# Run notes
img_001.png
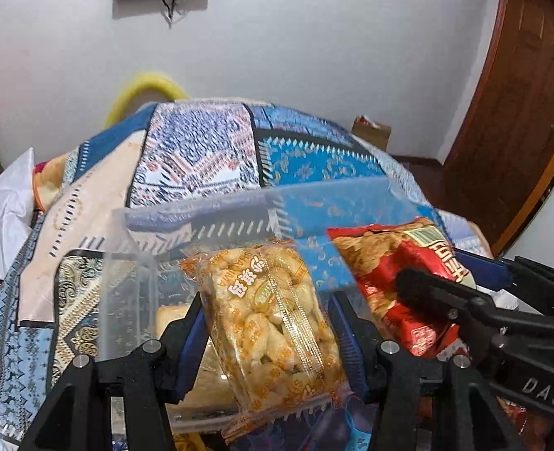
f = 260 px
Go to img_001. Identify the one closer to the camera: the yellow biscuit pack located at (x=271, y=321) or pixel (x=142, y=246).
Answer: the yellow biscuit pack located at (x=271, y=321)
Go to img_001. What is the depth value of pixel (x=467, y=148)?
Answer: about 151.0 cm
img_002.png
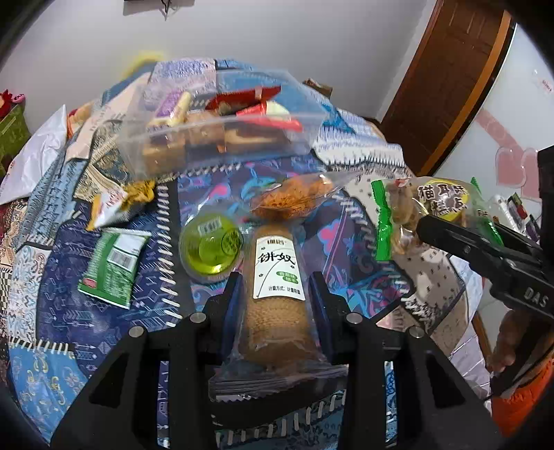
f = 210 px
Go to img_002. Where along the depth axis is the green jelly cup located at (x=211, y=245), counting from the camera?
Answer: about 15.8 cm
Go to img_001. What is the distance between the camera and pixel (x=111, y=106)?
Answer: about 91.4 cm
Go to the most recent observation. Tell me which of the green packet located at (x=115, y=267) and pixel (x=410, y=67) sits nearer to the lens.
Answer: the green packet located at (x=115, y=267)
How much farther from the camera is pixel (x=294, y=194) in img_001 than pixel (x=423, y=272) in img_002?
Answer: 9.7 cm
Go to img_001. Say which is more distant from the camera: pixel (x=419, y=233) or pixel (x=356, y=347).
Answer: pixel (x=419, y=233)
